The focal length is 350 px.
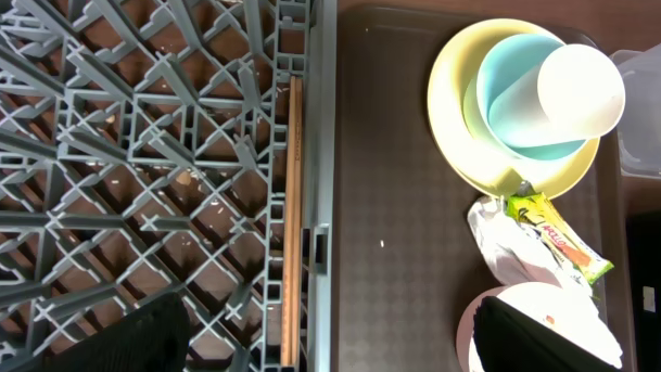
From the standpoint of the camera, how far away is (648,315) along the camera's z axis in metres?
0.330

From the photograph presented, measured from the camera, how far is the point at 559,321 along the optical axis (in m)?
0.305

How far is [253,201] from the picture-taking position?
31.0cm

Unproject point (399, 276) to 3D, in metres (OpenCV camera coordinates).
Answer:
(0.064, 0.083, 0.323)

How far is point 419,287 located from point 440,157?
0.411 ft

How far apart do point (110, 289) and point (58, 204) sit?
80mm

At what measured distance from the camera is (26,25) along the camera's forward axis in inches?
11.53

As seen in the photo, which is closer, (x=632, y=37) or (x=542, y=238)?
(x=542, y=238)

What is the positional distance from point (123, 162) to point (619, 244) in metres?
0.465

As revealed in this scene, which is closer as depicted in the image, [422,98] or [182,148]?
[182,148]

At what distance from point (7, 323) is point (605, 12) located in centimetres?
64.9

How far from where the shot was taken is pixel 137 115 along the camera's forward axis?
29.2 cm

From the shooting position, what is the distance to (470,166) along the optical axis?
33.9 centimetres

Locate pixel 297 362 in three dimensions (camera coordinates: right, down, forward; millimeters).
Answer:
(-26, 143, 283)

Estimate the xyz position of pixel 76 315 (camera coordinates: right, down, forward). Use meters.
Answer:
(-0.200, 0.102, 0.275)

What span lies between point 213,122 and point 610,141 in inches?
15.49

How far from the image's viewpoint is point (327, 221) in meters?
0.222

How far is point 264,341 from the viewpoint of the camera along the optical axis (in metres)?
0.287

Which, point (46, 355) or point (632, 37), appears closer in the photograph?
point (46, 355)

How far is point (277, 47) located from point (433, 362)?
31.9 cm

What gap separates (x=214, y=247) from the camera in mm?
302
